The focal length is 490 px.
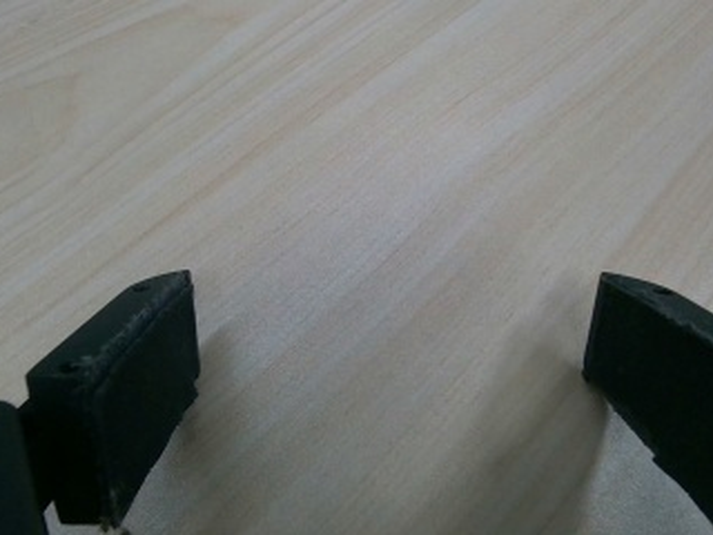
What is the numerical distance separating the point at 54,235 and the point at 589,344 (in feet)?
0.419

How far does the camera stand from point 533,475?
96mm

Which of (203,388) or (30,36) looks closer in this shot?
(203,388)

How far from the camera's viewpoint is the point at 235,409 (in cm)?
10.2

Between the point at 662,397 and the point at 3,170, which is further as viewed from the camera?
the point at 3,170

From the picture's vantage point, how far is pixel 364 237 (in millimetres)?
121

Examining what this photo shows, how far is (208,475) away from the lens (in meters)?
0.096

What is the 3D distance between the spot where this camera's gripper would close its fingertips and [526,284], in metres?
0.033

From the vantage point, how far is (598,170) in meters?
0.131

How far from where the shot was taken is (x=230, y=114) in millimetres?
140

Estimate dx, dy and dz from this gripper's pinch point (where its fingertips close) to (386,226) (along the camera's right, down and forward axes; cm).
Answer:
(0.0, -1.8, 0.9)

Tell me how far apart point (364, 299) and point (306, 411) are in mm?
28

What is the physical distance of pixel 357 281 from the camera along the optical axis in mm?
116

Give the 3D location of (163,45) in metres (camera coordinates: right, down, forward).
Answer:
(-0.062, -0.071, 0.153)

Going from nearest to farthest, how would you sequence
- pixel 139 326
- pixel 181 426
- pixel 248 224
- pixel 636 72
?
pixel 139 326 → pixel 181 426 → pixel 248 224 → pixel 636 72

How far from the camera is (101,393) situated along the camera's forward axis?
0.060 metres

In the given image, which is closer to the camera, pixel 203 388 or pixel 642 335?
pixel 642 335

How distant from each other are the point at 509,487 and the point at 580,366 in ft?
0.101

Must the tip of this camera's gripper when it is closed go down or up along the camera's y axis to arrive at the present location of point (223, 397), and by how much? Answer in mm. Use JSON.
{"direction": "down", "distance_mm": 20}

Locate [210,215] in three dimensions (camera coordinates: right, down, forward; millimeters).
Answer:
(-38, -13, 124)

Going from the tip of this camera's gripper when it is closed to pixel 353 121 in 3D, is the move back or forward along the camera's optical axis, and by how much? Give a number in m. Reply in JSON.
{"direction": "forward", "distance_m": 0.025}

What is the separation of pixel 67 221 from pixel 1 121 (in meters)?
0.045

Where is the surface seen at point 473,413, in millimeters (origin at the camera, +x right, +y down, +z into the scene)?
(25, 31, 102)

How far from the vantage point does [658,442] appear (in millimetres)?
77

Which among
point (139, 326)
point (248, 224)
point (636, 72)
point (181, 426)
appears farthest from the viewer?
point (636, 72)

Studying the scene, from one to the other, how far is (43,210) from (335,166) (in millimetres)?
77

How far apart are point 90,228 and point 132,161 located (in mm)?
23
